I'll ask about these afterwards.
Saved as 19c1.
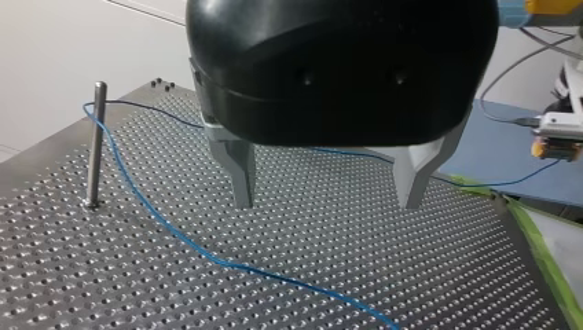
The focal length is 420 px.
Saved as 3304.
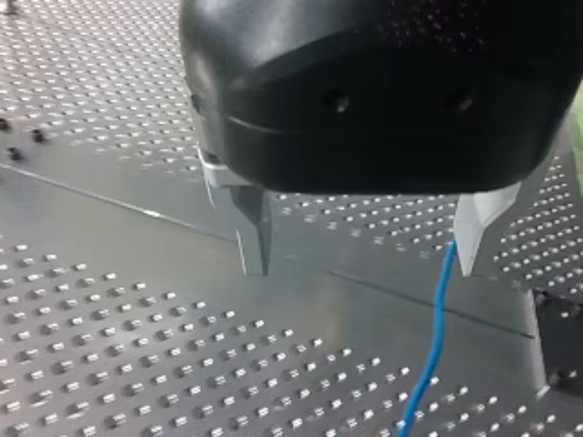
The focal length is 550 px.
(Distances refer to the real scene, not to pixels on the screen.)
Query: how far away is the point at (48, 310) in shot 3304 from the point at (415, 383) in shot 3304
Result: About 8.9 inches, straight-line.
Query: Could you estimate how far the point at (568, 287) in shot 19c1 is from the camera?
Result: Looks like 26.5 inches.
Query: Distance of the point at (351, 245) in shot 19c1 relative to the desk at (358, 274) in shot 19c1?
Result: That's roughly 2.4 inches.
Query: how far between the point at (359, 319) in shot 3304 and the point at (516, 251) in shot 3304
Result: Somewhere around 7.4 inches.
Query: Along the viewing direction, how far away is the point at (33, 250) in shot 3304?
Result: Somewhere near 14.5 inches.
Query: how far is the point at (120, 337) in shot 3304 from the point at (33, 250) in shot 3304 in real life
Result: It's about 3.6 inches.
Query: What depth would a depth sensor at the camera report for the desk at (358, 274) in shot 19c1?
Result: About 21.5 inches from the camera.
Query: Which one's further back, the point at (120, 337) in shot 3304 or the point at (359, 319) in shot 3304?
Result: The point at (359, 319) in shot 3304 lies farther out.
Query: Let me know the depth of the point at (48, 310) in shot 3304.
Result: Around 13.1 inches.
